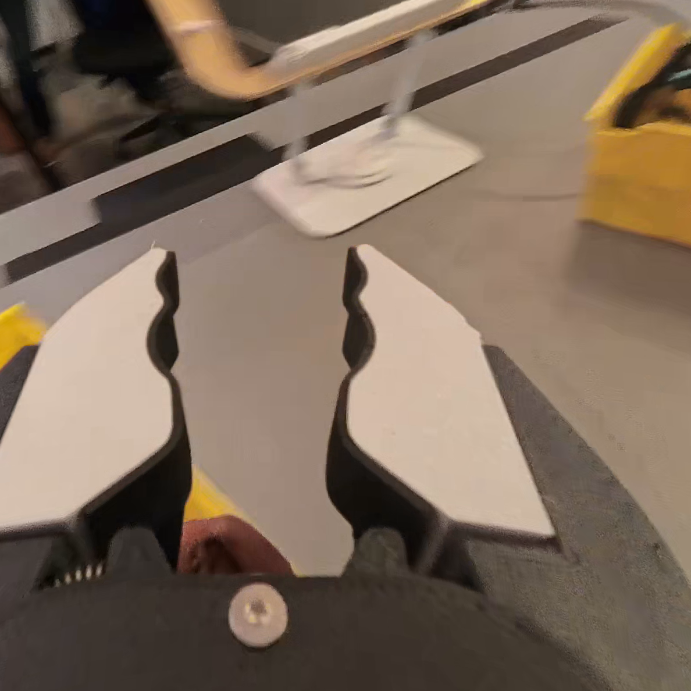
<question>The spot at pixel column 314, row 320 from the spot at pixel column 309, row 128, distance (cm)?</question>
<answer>Approx. 36.2 cm.</answer>
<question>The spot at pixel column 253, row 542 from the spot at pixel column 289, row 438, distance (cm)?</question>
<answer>Approx. 10.0 cm.</answer>
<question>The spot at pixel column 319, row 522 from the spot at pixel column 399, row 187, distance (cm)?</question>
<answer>Approx. 36.3 cm.</answer>
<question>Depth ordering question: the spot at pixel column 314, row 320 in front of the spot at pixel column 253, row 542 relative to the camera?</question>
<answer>Nope.</answer>
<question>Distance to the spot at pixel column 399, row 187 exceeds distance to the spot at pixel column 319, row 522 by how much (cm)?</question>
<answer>Approx. 20.9 cm.</answer>
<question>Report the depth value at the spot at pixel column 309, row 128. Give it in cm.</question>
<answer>Approx. 63.5 cm.</answer>
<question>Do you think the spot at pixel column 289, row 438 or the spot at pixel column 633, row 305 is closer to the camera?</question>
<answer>The spot at pixel column 289, row 438.</answer>
